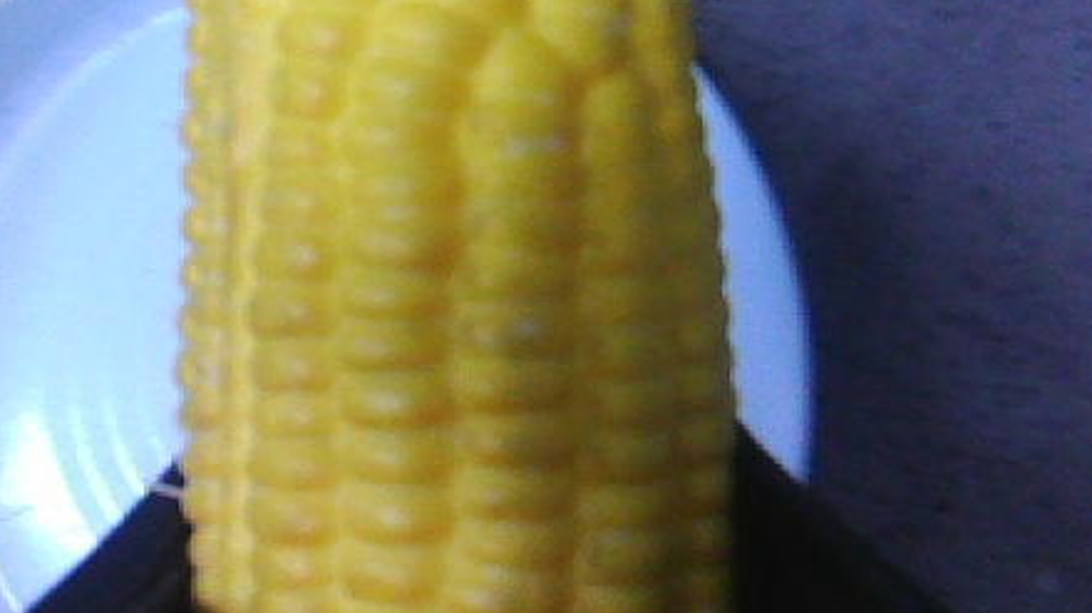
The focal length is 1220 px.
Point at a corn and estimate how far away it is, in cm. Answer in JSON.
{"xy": [457, 361], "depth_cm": 8.1}
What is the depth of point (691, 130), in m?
0.094
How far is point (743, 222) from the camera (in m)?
0.220
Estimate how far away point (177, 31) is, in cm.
25.8
